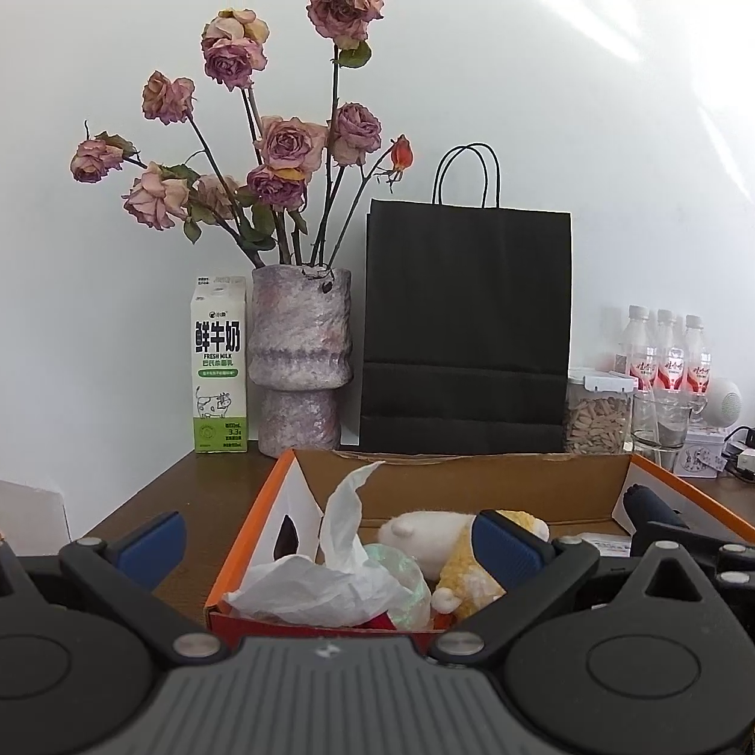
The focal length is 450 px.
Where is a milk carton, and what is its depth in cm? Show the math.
Position in the image: (218, 392)
Endpoints: (218, 277), (219, 451)
Size in pixels = sqrt((219 - 218)^2 + (451 - 277)^2) = 174 px
True size ≈ 23.7 cm
Distance = focal length * true size / size in pixels = 450 * 23.7 / 174 = 61.3 cm
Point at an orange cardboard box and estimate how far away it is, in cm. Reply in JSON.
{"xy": [575, 493], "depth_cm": 37.5}
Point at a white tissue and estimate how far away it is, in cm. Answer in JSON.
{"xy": [348, 590], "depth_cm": 15.0}
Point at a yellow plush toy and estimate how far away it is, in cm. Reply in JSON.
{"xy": [465, 588], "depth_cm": 21.8}
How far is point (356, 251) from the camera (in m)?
0.605
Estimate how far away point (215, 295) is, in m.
0.568
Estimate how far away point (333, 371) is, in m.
0.550
